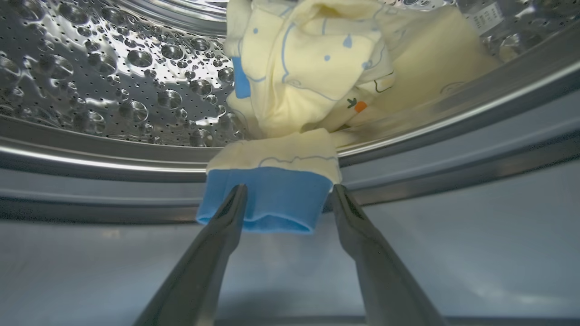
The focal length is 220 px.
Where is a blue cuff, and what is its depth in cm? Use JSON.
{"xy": [282, 200], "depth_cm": 10.8}
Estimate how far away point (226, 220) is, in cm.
8.5
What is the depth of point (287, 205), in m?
0.106
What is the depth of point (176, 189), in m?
0.137
